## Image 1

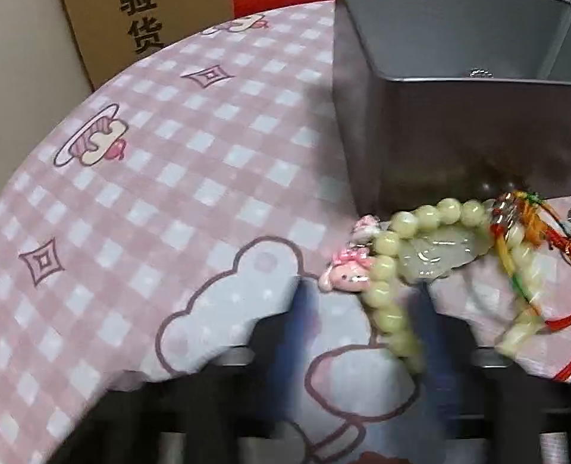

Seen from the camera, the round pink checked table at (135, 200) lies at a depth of 16.2 centimeters.
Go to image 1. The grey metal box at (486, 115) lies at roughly 10.0 centimeters from the camera.
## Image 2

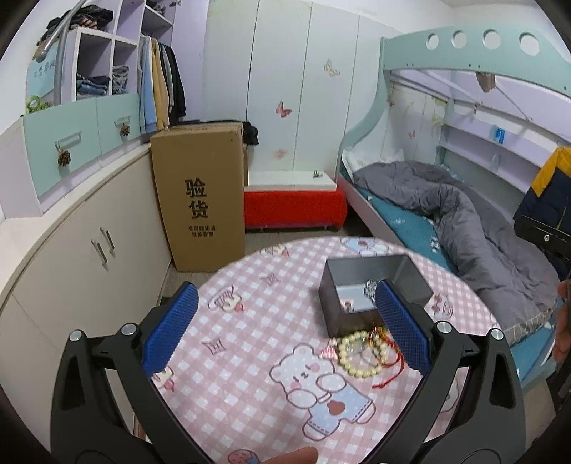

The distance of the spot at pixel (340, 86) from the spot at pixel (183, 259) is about 166.6 centimeters.
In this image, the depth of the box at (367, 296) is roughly 32.2 centimeters.
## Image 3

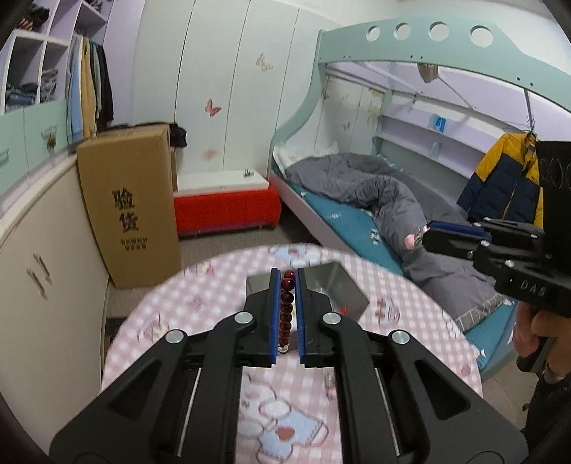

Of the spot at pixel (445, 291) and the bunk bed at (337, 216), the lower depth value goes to the spot at pixel (445, 291).
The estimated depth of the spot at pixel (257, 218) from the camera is 162.1 centimeters.
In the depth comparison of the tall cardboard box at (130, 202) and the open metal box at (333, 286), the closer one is the open metal box.
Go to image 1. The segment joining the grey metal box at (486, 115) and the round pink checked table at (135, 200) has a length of 15.0 centimeters.
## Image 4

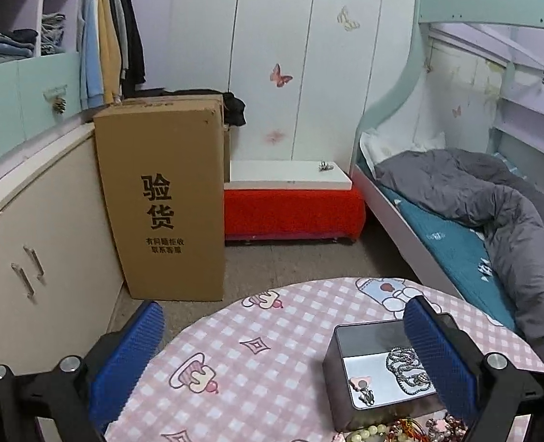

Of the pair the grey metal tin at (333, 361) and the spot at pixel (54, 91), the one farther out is the spot at pixel (54, 91).
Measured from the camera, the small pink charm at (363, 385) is 27.7 centimeters away.
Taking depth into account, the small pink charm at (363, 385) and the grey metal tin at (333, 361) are 5.8 centimeters apart.
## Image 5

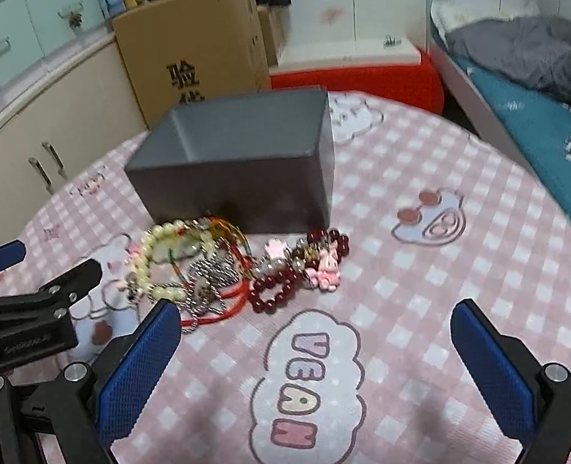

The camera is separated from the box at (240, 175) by 21.0 centimeters.
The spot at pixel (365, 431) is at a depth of 14.4 centimeters.
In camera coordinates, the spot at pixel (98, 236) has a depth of 28.2 centimeters.
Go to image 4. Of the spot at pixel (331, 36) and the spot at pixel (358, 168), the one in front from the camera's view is the spot at pixel (331, 36).
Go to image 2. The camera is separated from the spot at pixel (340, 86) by 145.4 centimeters.
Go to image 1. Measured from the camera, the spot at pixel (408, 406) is 10.5 centimeters away.
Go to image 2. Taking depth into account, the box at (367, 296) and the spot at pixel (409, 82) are 197.4 centimeters apart.
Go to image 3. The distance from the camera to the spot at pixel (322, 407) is 20.1 centimeters.
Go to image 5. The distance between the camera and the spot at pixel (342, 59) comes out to 131.0 centimeters.
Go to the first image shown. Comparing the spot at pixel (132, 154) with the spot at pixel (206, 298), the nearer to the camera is the spot at pixel (206, 298).
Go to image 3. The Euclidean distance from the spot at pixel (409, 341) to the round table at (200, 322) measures 28.6 centimeters.
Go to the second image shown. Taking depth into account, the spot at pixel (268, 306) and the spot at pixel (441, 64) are 143.0 centimeters apart.
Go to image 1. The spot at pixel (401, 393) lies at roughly 10.8 centimeters from the camera.
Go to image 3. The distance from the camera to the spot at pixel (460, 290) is 58.2 centimeters.
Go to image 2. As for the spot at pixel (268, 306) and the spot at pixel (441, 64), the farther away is the spot at pixel (441, 64).
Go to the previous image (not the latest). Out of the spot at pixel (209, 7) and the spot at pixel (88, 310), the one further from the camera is the spot at pixel (209, 7).
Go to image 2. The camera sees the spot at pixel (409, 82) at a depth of 143.5 centimeters.
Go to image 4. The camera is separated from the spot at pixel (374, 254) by 164.1 centimeters.
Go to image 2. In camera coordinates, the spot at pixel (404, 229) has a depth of 105.0 centimeters.
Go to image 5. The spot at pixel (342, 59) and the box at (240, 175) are 133.5 centimeters apart.
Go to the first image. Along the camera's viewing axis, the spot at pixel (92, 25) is 78.6 centimeters out.
